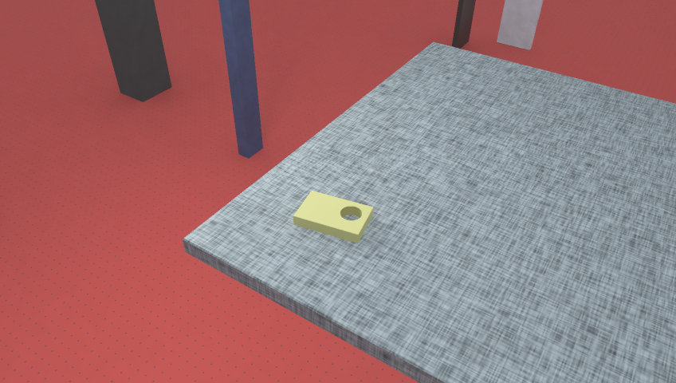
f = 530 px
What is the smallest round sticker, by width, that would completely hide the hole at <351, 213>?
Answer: 3.2 cm
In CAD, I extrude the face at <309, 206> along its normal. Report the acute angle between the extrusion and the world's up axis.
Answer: 0 degrees
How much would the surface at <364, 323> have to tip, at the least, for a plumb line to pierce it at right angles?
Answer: 0 degrees
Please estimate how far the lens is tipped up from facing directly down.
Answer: 51 degrees
